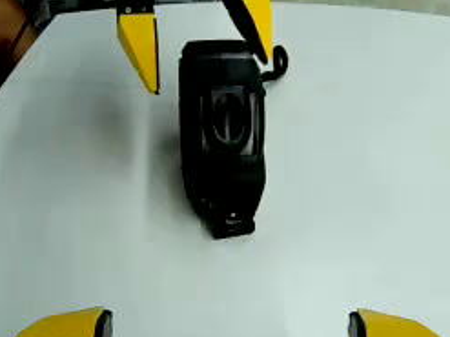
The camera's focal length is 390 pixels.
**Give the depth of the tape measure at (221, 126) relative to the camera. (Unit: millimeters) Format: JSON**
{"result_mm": 206}

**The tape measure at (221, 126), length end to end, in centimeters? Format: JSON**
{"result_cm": 11.2}

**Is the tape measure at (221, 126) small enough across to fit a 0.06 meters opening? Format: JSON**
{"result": true}

